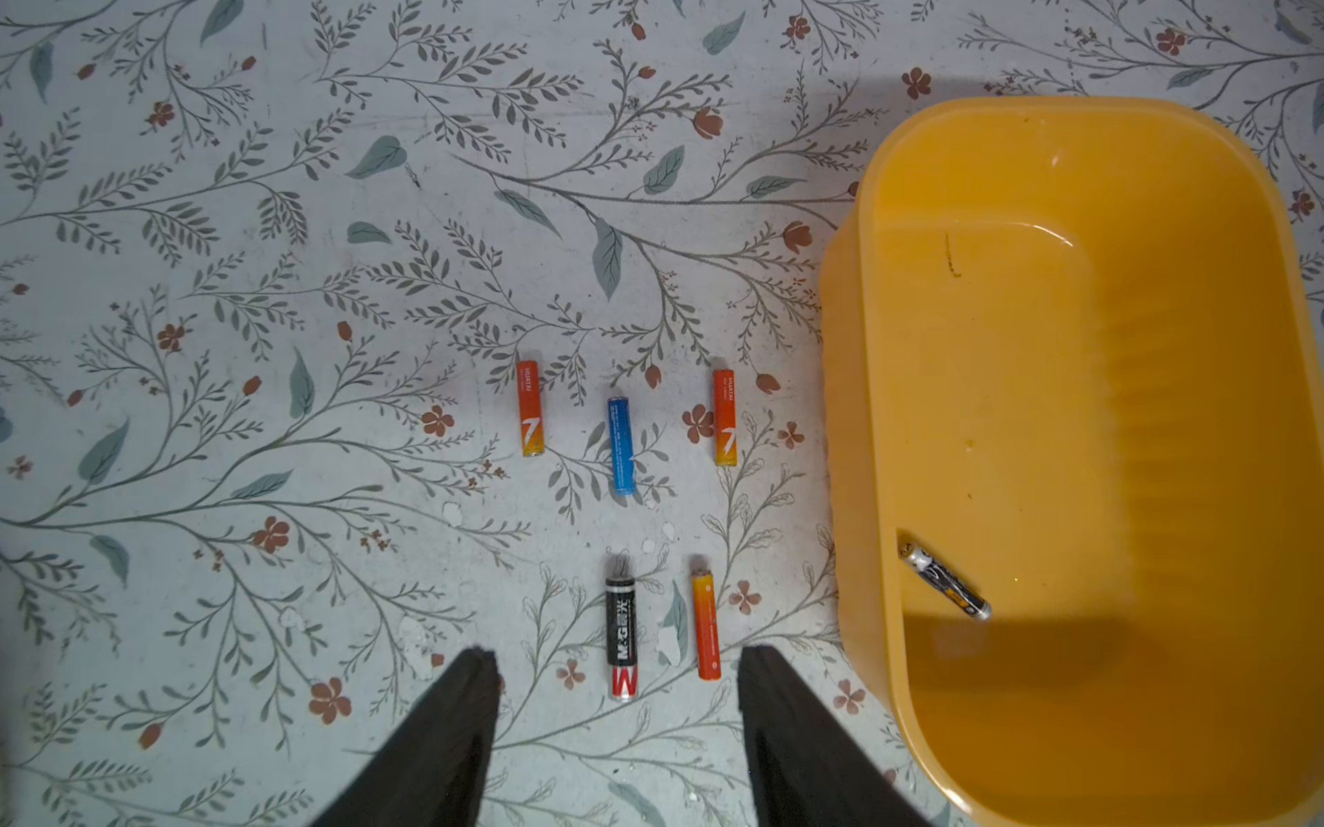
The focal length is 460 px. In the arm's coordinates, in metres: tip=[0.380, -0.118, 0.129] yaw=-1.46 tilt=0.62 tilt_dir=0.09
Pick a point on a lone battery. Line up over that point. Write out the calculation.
Lone battery: at (947, 579)
Going straight down, the gripper lands at: (629, 565)
Offset right in the image ~ 0.143 m
Offset up in the image ~ -0.006 m
Image right, in the arm's axes = (cos(yaw), sin(yaw)) = (cos(-1.46), sin(-1.46)) = (0.111, -0.994)
Image up, in the arm's axes = (-sin(yaw), cos(yaw)) = (0.994, 0.111)
Move = offset right * image right + offset up * image up = 0.143 * (0.111, -0.994) + (-0.006) * (0.994, 0.111) = (0.010, -0.143) m
Goal = tip + move = (0.380, -0.118) + (0.010, -0.143) = (0.390, -0.261) m
Length of the move = sqrt(0.010**2 + (-0.143)**2) = 0.143 m
Already lined up (within 0.02 m)? 0.143 >= 0.02, so no
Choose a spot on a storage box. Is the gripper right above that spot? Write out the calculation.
Storage box: at (1074, 128)
Going straight down, the gripper lands at: (629, 565)
Offset right in the image ~ 0.175 m
Offset up in the image ~ 0.164 m
Image right, in the arm's axes = (cos(yaw), sin(yaw)) = (cos(-1.46), sin(-1.46)) = (0.111, -0.994)
Image up, in the arm's axes = (-sin(yaw), cos(yaw)) = (0.994, 0.111)
Move = offset right * image right + offset up * image up = 0.175 * (0.111, -0.994) + 0.164 * (0.994, 0.111) = (0.182, -0.156) m
Goal = tip + move = (0.380, -0.118) + (0.182, -0.156) = (0.562, -0.274) m
Length of the move = sqrt(0.182**2 + (-0.156)**2) = 0.240 m
Lined up (within 0.02 m)? 0.240 >= 0.02, so no
